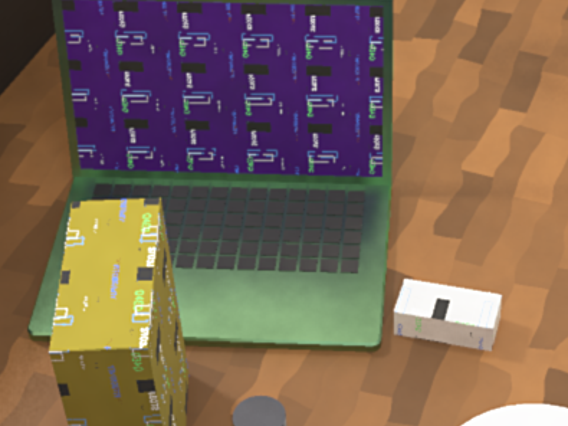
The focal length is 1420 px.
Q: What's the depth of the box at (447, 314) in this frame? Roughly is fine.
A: Around 1.2 m.
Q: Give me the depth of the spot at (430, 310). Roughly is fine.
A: Around 1.2 m.
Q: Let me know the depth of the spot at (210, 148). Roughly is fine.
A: Around 1.4 m.
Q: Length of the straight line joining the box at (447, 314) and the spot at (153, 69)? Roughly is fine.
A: Around 0.4 m.
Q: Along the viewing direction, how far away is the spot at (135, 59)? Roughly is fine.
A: Around 1.3 m.
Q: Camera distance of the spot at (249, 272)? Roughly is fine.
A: Around 1.3 m.
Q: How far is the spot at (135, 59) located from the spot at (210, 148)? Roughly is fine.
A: Around 0.1 m.
